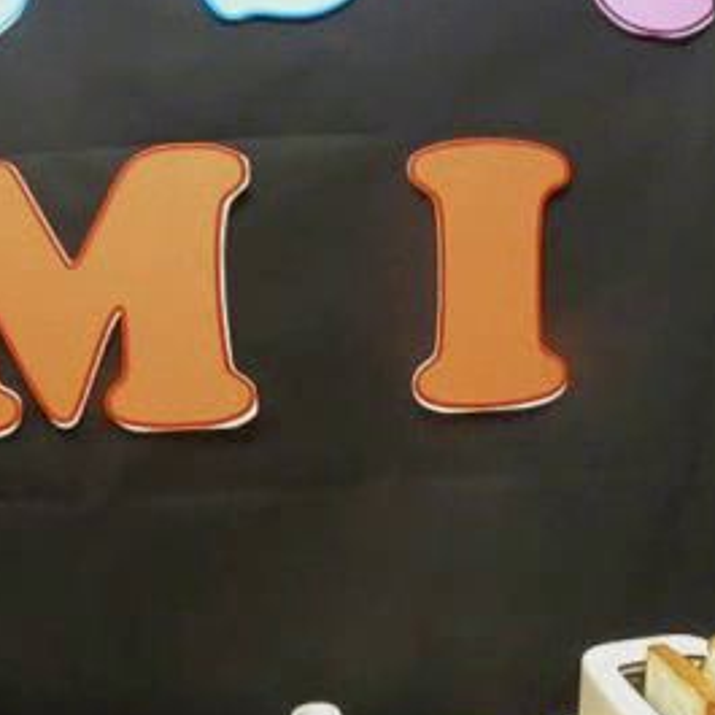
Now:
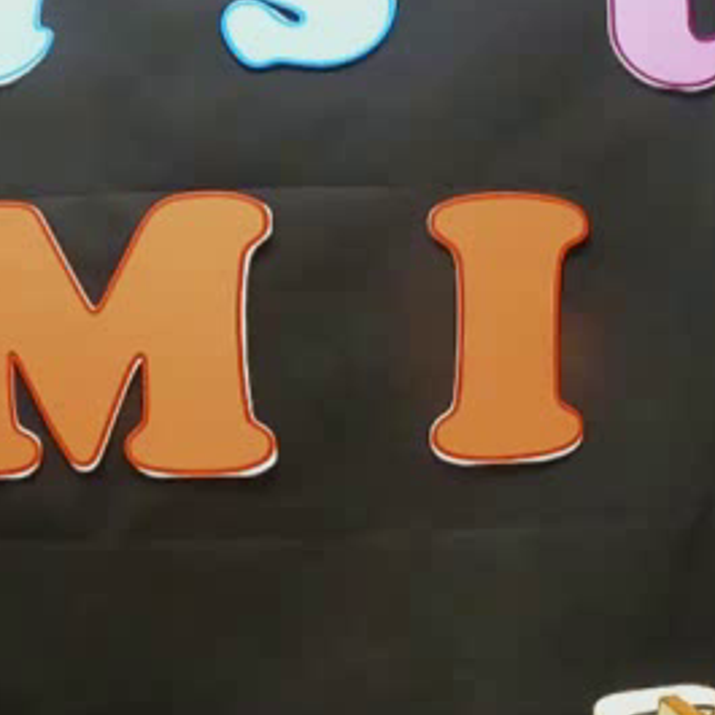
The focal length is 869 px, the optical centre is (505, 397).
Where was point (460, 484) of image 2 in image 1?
[444, 432]
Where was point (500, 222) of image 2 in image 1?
[480, 168]
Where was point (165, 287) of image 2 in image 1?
[143, 240]
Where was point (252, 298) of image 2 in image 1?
[230, 248]
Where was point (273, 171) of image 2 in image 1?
[251, 122]
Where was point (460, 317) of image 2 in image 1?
[441, 264]
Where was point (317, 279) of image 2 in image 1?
[295, 228]
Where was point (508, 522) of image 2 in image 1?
[494, 470]
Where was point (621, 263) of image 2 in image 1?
[604, 208]
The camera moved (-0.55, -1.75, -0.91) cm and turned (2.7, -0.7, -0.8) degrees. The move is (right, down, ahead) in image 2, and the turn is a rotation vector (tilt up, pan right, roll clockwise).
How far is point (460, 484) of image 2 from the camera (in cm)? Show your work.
In image 1: (444, 432)
Lens distortion: too large to triangulate
Depth by eye ~ 84.6 cm
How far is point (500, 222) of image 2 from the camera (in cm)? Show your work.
In image 1: (480, 168)
Lens distortion: too large to triangulate
Depth by eye ~ 84.5 cm
